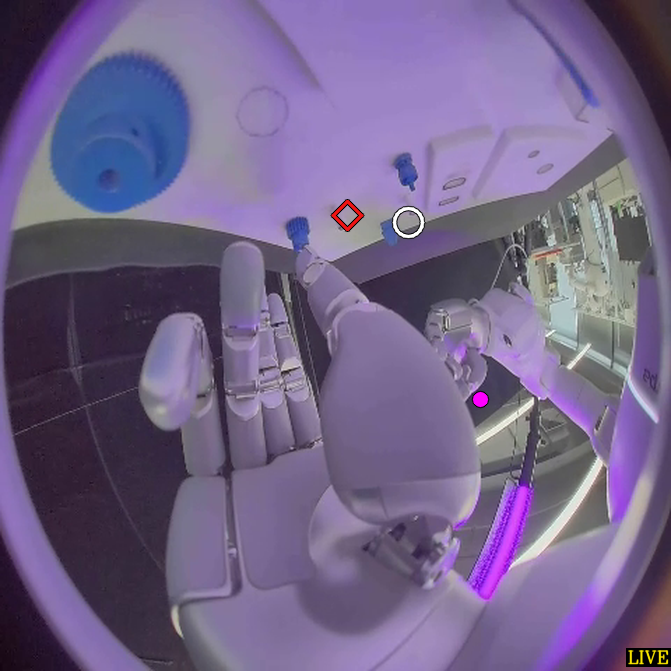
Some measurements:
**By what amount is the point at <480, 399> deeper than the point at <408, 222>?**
about 84.2 cm

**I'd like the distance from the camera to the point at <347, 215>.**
about 19.2 cm

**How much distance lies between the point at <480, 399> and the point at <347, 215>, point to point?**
about 149.2 cm

